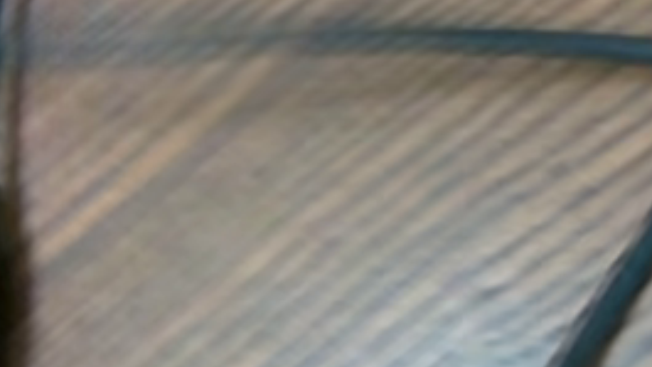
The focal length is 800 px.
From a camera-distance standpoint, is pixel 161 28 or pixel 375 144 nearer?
pixel 375 144

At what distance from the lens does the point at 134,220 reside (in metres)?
0.154

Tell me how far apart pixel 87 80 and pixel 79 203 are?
1.02 inches

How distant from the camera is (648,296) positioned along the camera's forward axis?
111mm

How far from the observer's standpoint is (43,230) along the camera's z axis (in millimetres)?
162

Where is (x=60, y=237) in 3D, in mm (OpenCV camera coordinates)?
(-49, 11, 159)

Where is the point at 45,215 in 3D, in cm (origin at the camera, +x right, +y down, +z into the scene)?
(-5.3, 0.7, 16.3)

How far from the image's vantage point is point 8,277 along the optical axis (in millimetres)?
162

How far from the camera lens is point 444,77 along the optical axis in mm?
137

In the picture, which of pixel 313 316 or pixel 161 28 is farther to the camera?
pixel 161 28

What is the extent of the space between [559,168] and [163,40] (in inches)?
3.27

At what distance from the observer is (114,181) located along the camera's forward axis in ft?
0.520

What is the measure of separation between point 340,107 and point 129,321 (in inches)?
2.09

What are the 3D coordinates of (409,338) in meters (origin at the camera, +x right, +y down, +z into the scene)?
(0.013, 0.024, 0.124)

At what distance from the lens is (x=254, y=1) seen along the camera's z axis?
159 millimetres

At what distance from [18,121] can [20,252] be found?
28mm

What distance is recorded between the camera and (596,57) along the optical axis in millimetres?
125

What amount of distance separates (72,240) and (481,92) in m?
0.081

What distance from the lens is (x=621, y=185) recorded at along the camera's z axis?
0.387ft

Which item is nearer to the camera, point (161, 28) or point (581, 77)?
point (581, 77)
